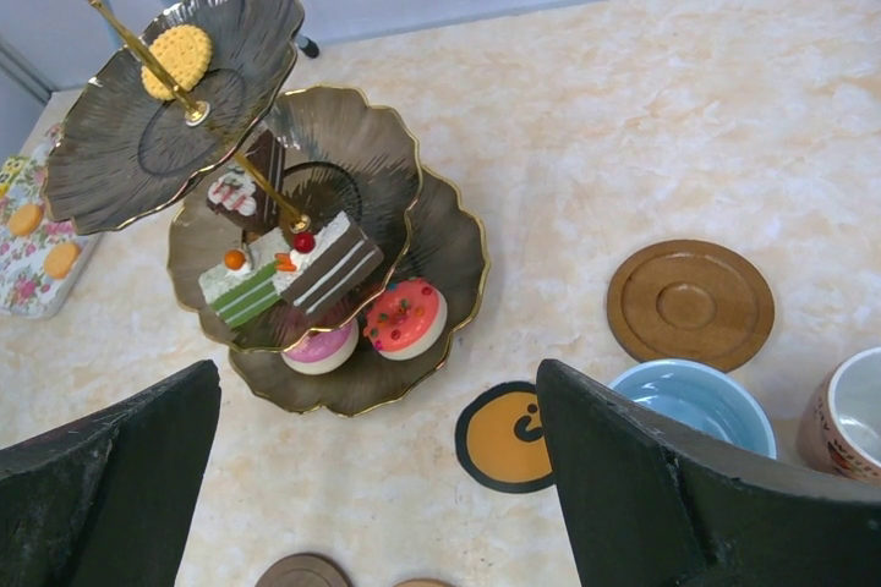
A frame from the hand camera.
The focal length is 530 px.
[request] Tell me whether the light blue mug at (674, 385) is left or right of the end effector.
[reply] right
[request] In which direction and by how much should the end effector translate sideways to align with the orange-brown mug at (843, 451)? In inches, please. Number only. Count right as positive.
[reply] 9.3
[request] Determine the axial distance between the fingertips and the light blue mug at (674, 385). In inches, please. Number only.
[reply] 3.4
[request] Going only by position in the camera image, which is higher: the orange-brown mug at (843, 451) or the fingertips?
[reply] the fingertips
